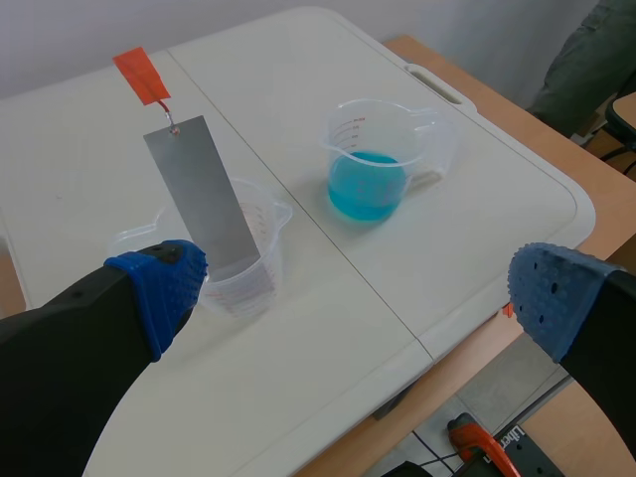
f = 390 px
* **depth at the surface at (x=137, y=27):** 63.2 cm.
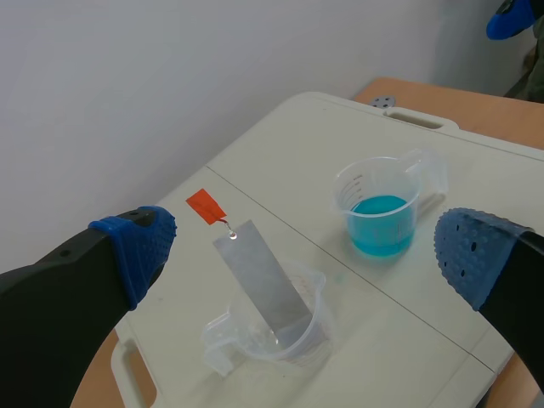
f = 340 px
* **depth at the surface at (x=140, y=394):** 38.7 cm.
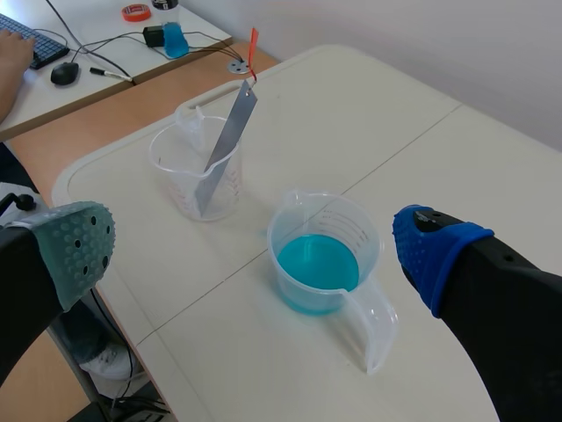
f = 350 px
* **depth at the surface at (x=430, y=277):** 9.6 cm.
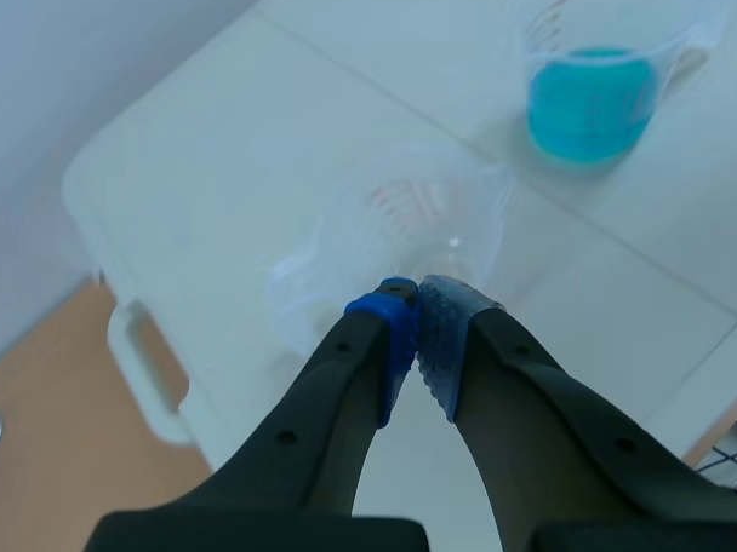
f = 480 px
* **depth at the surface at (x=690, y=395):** 23.0 cm.
